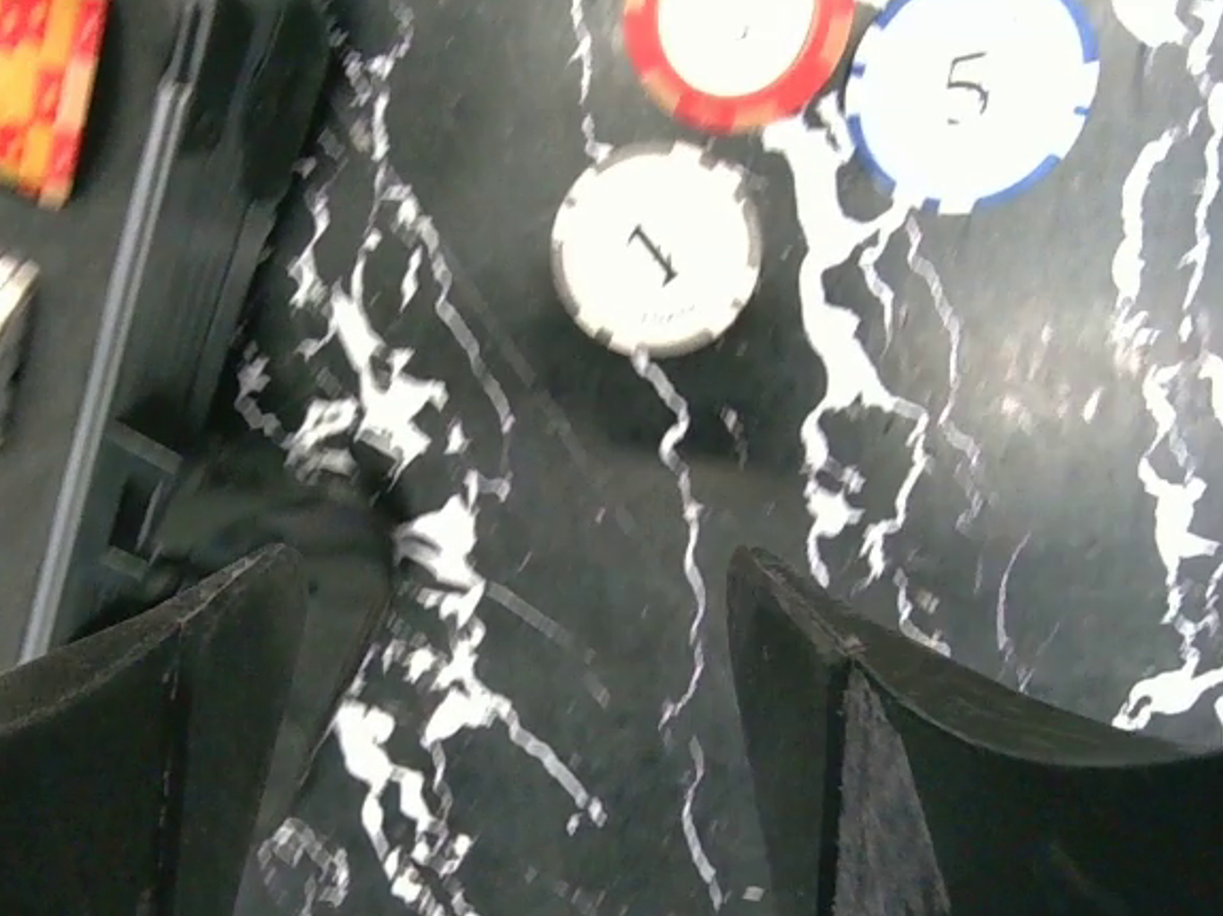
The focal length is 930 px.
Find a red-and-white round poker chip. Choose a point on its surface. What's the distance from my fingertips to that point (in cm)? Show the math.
Where the fingertips would meet: pixel (508, 568), depth ≈ 14.9 cm
Red-and-white round poker chip: pixel (740, 3), depth ≈ 16.0 cm
Ahead = object depth - fingertip depth = 16.0 - 14.9 = 1.1 cm
Right of the fingertips ≈ 4.0 cm
Down from the fingertips ≈ -9.7 cm
Straight-line distance = sqrt(ahead^2 + right^2 + down^2) = sqrt(1.1^2 + 4.0^2 + (-9.7)^2) = 10.5 cm
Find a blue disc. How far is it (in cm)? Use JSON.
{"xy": [979, 56], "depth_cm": 15.5}
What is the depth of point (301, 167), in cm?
19.2
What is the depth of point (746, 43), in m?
0.162
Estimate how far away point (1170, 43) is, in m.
0.150
